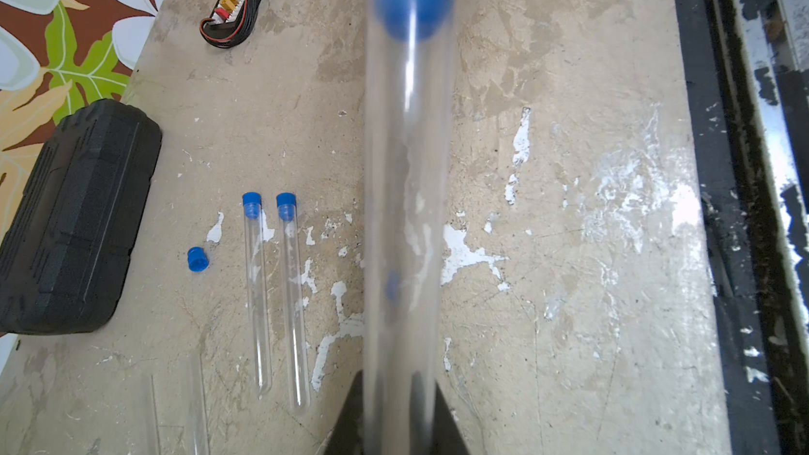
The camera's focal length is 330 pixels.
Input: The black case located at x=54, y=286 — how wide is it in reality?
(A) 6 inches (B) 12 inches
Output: A
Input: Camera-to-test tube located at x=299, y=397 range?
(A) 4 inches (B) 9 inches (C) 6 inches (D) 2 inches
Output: B
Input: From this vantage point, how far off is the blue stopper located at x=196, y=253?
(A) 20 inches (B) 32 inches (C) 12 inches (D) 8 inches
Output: C
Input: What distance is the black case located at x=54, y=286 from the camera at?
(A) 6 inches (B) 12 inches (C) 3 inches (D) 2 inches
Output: B
